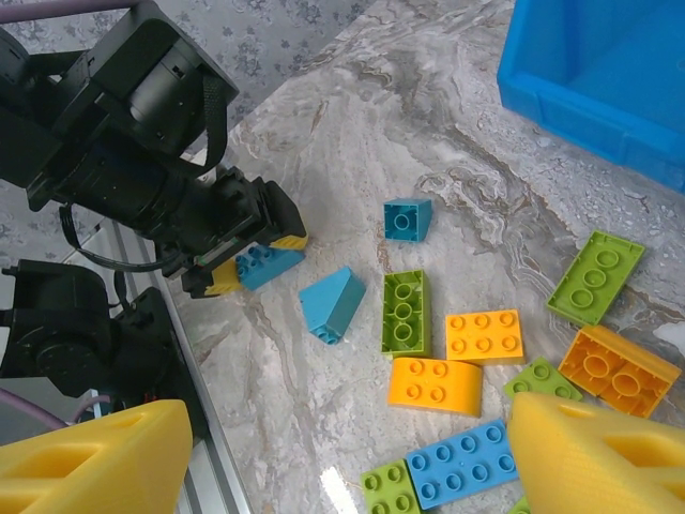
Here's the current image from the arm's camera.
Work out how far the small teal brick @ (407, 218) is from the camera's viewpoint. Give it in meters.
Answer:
0.344
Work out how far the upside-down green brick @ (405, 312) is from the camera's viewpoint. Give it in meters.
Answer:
0.312
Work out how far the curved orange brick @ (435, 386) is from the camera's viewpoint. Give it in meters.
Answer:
0.272
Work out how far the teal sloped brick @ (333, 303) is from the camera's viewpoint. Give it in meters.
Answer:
0.323
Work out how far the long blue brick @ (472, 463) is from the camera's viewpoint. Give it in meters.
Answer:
0.241
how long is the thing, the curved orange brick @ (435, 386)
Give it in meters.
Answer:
0.060
